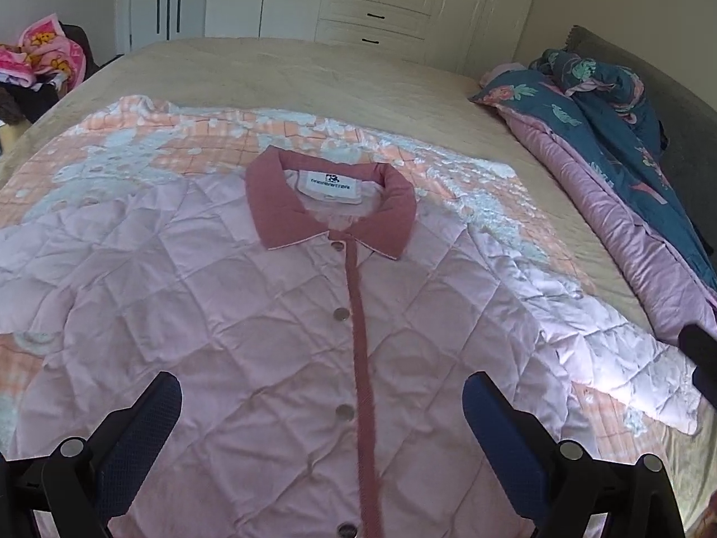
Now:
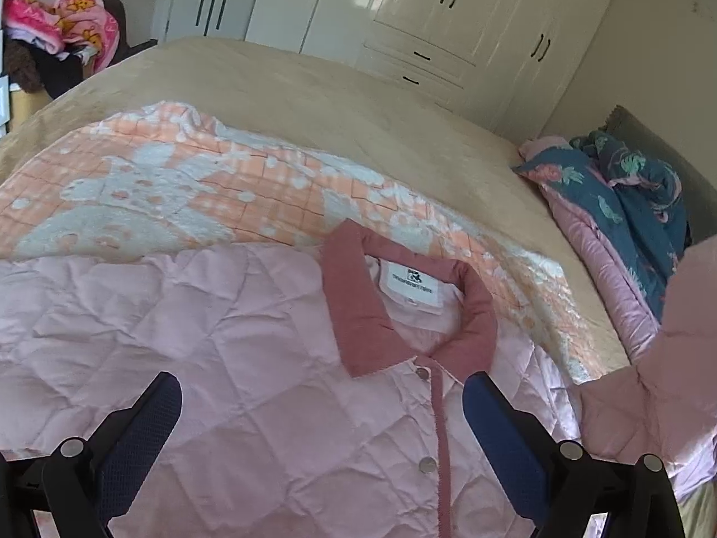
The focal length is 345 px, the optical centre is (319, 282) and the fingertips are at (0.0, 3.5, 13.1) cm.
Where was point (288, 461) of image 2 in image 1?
[211, 310]
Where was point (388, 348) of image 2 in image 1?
[301, 227]
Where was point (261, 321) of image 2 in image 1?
[196, 221]
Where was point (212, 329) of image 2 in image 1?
[159, 230]
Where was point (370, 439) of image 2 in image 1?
[284, 292]
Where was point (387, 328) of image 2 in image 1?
[300, 213]
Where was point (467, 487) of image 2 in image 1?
[389, 337]
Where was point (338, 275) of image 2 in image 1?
[258, 183]
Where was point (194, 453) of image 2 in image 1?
[140, 307]
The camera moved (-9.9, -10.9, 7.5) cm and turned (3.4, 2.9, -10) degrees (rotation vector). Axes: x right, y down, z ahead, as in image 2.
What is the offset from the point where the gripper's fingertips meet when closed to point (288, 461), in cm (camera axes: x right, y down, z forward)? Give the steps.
In image 1: (211, 310)
Lens distortion: too large to triangulate
Estimated depth ≈ 23.0 cm
Right of the camera ≈ -2.3 cm
Down from the camera ≈ 13.3 cm
Offset = (right, down, depth) - fingertips = (-2.3, 13.3, 23.0) - (0.0, 3.5, 13.1) = (-2.3, 9.8, 9.9) cm
Between the fingers? no
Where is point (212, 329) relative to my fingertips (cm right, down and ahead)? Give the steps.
In image 1: (159, 230)
Lens distortion: too large to triangulate
Estimated depth ≈ 27.7 cm
Right of the camera ≈ -8.9 cm
Down from the camera ≈ 3.9 cm
Offset = (right, down, depth) - fingertips = (-8.9, 3.9, 27.7) - (0.0, 3.5, 13.1) = (-8.9, 0.4, 14.6) cm
Between the fingers? no
